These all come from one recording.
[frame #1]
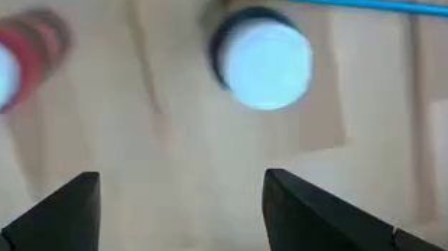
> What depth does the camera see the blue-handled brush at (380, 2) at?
240 millimetres
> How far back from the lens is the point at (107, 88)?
242 millimetres
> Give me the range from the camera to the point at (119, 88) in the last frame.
243 millimetres
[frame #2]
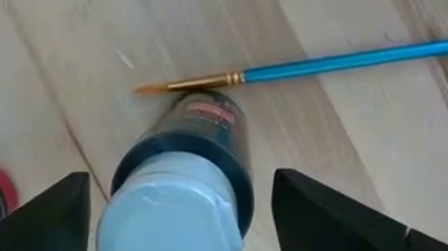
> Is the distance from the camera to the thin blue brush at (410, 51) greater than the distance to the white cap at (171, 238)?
yes
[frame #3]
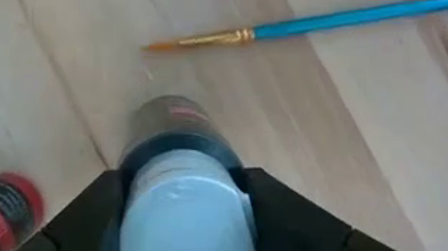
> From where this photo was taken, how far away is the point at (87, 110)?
188 millimetres
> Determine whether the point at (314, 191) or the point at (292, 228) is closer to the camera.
the point at (292, 228)
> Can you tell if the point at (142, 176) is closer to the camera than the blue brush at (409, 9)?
yes
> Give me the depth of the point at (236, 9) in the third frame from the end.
235 millimetres
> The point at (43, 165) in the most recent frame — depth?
194 millimetres
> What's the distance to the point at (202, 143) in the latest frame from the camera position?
105 millimetres
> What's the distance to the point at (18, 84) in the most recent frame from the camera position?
187 millimetres
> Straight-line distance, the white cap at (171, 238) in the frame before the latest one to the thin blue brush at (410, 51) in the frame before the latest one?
124 millimetres
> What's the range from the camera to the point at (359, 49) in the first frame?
249 millimetres
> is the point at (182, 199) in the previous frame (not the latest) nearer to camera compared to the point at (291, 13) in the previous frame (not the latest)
yes
